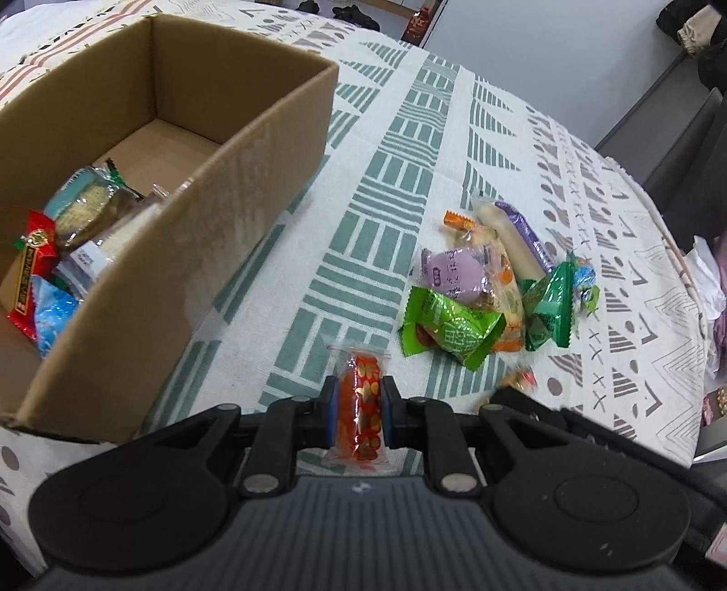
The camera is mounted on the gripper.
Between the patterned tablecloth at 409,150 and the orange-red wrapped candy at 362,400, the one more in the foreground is the orange-red wrapped candy.
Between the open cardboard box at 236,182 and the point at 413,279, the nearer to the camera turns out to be the open cardboard box at 236,182.
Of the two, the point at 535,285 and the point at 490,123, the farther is the point at 490,123.
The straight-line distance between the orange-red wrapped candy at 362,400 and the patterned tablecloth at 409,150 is 234 mm.
